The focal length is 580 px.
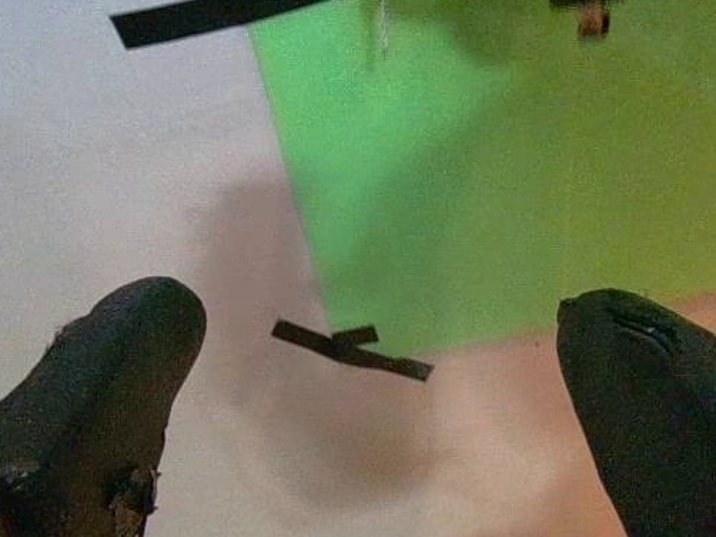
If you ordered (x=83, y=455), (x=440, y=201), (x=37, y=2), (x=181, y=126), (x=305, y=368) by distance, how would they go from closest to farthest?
1. (x=83, y=455)
2. (x=37, y=2)
3. (x=181, y=126)
4. (x=440, y=201)
5. (x=305, y=368)

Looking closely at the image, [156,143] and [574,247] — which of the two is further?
[574,247]

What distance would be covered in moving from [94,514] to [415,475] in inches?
18.97

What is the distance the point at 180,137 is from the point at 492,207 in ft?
0.637

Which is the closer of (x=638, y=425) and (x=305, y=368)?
(x=638, y=425)

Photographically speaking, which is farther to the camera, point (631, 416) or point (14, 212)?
point (14, 212)

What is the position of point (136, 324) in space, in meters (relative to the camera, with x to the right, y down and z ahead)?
(-0.031, 0.008, 0.082)

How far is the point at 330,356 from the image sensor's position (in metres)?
0.425

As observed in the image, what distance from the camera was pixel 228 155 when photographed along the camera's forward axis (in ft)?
1.089

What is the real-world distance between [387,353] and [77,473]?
0.375m

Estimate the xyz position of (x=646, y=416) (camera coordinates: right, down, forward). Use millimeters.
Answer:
(36, 19, 76)

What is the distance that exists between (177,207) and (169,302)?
27.0cm

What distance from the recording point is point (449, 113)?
1.101ft

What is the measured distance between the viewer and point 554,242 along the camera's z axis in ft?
1.305

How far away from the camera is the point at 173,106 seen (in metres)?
0.311

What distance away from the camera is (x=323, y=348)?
16.53 inches

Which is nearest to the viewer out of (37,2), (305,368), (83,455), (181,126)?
(83,455)

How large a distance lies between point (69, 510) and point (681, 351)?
0.074 meters

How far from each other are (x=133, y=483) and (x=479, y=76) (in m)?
0.301

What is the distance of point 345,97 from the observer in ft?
1.057

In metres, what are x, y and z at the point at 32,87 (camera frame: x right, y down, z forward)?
(-0.169, -0.094, 0.295)

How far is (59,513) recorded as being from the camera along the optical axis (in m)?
0.059

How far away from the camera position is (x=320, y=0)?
0.293 meters
